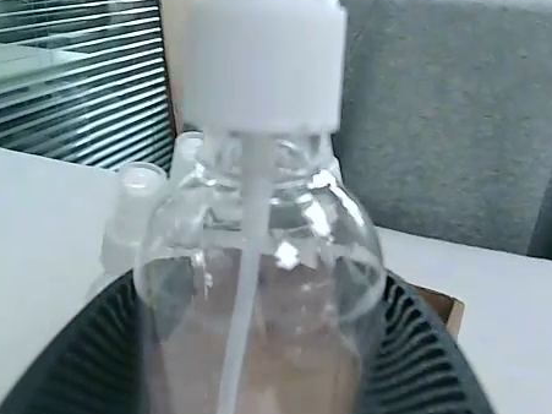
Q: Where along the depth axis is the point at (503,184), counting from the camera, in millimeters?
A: 457mm
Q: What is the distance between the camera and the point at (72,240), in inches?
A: 18.3in
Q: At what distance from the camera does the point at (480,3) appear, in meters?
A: 0.437m
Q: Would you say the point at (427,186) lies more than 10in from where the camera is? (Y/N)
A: Y
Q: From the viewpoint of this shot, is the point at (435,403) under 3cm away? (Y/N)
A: N
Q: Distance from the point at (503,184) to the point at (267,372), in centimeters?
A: 41.1cm
